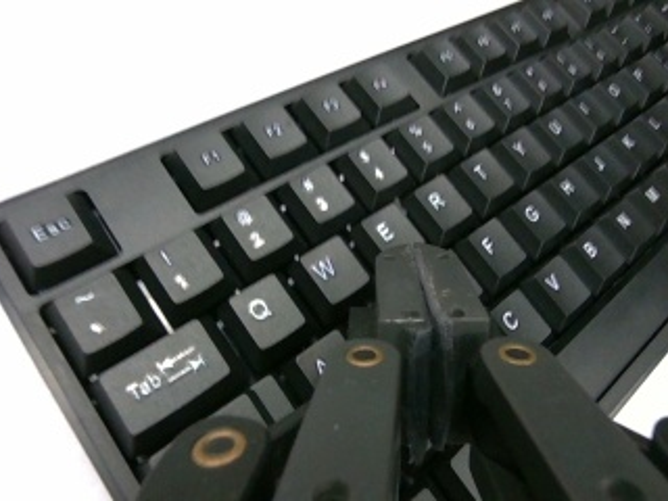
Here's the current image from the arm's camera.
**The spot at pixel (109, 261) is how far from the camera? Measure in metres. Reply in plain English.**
The spot at pixel (109, 261) appears at a camera distance of 0.107 metres.

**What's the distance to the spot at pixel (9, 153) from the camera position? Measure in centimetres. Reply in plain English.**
The estimated depth of the spot at pixel (9, 153) from the camera is 13.3 centimetres.

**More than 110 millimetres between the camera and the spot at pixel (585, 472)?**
no

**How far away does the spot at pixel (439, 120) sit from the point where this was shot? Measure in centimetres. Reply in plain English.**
Relative to the camera, the spot at pixel (439, 120) sits at a depth of 14.0 centimetres.

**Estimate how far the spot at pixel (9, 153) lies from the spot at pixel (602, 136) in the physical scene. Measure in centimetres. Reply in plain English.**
Measured in 3D, the distance from the spot at pixel (602, 136) to the spot at pixel (9, 153) is 18.7 centimetres.

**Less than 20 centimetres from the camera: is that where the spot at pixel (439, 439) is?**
yes

